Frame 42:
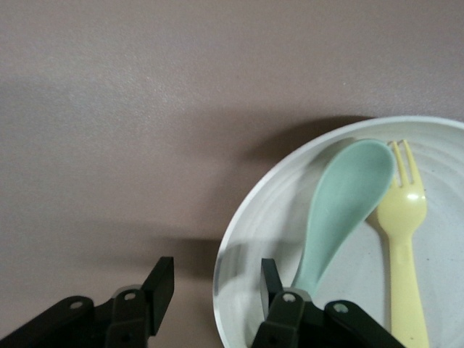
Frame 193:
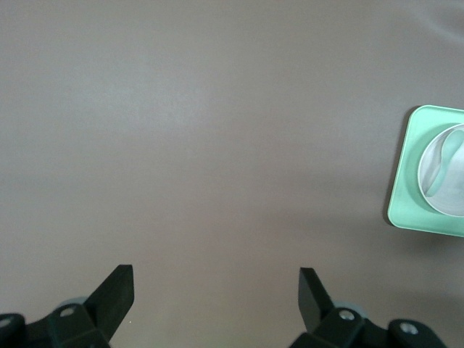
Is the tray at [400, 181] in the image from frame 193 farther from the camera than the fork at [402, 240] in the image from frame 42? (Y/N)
Y
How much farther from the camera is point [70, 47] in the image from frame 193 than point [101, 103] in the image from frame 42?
16.6 inches
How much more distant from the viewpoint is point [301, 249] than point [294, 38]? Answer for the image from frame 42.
~1.0 inches
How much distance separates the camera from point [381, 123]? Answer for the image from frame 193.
~23.2 inches
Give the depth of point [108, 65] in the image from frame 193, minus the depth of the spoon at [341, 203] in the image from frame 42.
16.8 inches
